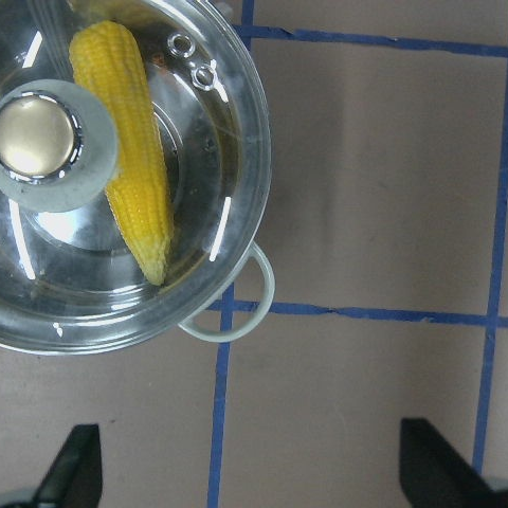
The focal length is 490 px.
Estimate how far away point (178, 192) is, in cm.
37.4
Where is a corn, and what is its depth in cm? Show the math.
Position in the image: (106, 58)
Endpoints: (95, 24), (165, 275)
Span in pixels = sqrt((165 - 95)**2 + (275 - 24)**2) = 261 px
Physical span ~ 17.3 cm
Distance from the camera = focal length * physical span / span in pixels = 490 * 17.3 / 261 = 32.5 cm
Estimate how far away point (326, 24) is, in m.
0.423
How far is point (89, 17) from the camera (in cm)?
32.1
